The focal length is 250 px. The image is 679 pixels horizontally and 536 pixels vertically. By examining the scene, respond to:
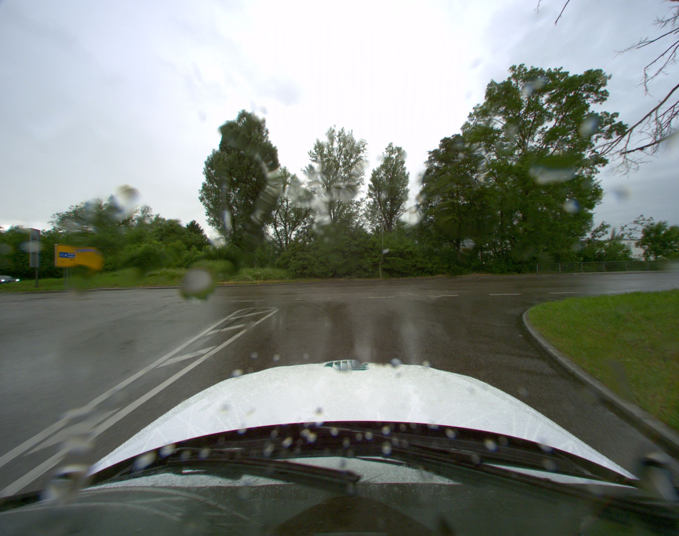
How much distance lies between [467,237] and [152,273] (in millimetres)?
33338

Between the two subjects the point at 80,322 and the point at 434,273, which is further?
the point at 434,273

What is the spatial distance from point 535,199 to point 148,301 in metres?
31.0

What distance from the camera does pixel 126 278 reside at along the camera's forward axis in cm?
2470

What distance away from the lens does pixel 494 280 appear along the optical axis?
1945cm

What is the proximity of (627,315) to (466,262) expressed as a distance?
2055cm

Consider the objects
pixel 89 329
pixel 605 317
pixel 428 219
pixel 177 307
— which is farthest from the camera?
pixel 428 219

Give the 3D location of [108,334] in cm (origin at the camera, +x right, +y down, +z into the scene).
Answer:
(-566, 162, 610)

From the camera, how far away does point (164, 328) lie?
6565 millimetres

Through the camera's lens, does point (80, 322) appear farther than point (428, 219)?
No

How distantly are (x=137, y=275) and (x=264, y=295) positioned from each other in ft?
68.2

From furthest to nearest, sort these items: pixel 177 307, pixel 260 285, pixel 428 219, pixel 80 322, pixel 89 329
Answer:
pixel 428 219 > pixel 260 285 > pixel 177 307 > pixel 80 322 > pixel 89 329

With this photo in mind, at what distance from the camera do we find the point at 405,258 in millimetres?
25156

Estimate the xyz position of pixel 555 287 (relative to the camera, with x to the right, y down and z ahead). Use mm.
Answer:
(11451, 1120, 13774)

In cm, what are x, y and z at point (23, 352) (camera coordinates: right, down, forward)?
(-603, 161, 478)

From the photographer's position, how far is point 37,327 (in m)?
7.10

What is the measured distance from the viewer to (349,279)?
2393cm

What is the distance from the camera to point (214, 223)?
33.8 metres

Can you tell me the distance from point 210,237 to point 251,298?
51503 millimetres

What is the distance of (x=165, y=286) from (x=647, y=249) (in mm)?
53256

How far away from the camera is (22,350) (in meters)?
4.97

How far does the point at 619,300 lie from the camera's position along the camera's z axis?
347 inches
